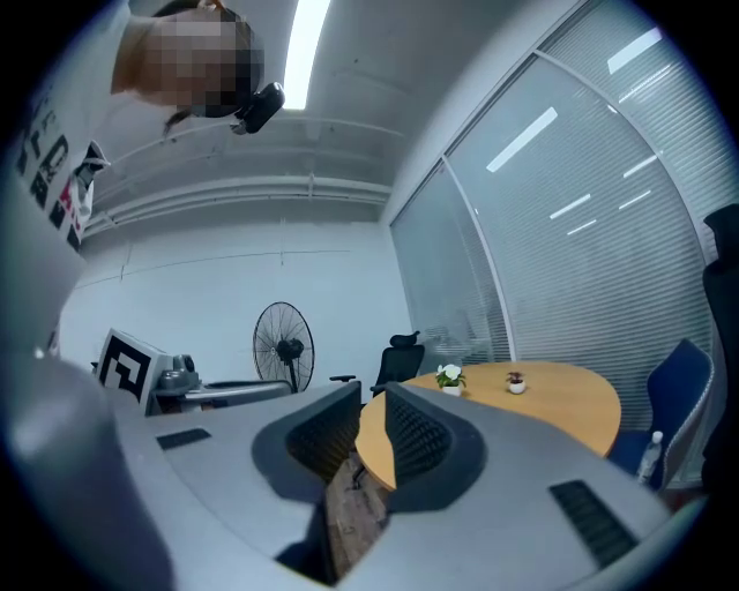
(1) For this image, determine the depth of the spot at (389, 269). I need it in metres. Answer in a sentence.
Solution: From the lens, the spot at (389, 269) is about 2.248 metres away.
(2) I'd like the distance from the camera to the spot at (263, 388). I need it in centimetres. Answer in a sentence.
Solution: From where the picture was taken, the spot at (263, 388) is about 13.2 centimetres away.
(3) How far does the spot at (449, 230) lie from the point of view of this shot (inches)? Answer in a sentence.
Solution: The range from the camera to the spot at (449, 230) is 51.7 inches.
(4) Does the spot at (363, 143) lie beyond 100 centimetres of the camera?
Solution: yes
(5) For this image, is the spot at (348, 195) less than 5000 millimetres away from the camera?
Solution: yes
